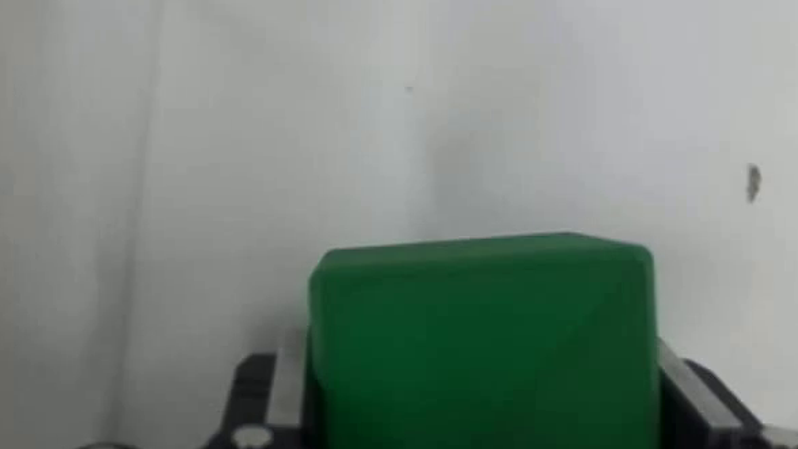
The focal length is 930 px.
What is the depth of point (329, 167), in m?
0.22
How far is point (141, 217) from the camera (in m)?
0.23
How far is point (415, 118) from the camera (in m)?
0.21
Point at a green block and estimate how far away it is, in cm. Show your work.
Pixel: (479, 337)
Edges: (326, 419), (657, 404)
Size in the image = sqrt((657 - 326)^2 + (419 - 404)^2) = 331 px
Physical size: about 5.1 cm
Distance = focal length * physical size / size in the image = 930 * 5.1 / 331 = 14.3 cm
